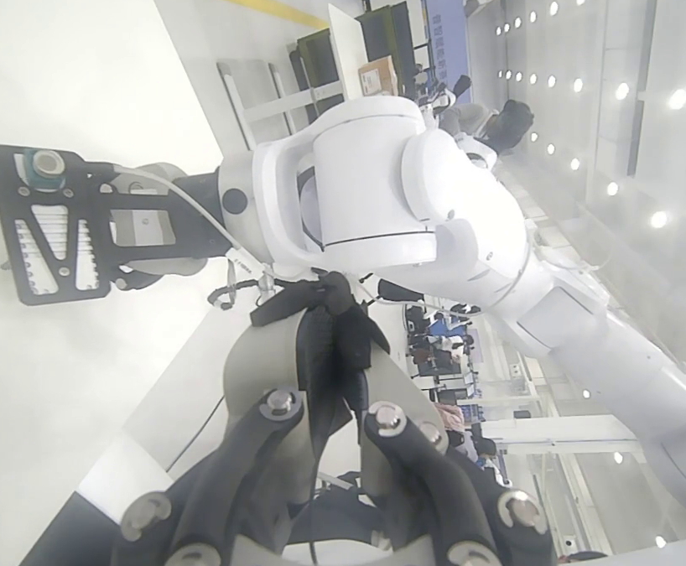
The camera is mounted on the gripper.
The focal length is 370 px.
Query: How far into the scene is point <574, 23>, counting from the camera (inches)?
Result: ~220.7 inches.
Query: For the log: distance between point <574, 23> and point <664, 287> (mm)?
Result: ~3832 millimeters.
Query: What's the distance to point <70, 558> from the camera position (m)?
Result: ~0.522 meters.
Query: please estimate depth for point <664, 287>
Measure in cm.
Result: ~456.3 centimeters.
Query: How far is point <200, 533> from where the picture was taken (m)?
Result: ~0.062 meters.
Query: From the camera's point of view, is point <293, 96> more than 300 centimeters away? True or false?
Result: False.
